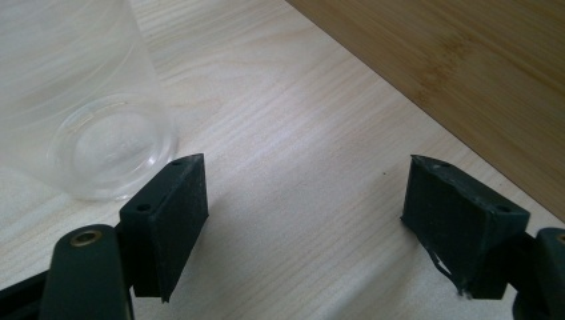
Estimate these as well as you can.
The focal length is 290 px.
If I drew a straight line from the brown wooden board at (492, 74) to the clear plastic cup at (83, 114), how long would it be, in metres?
About 0.150 m
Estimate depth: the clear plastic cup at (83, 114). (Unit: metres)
About 0.114 m
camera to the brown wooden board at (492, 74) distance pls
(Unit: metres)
About 0.095 m
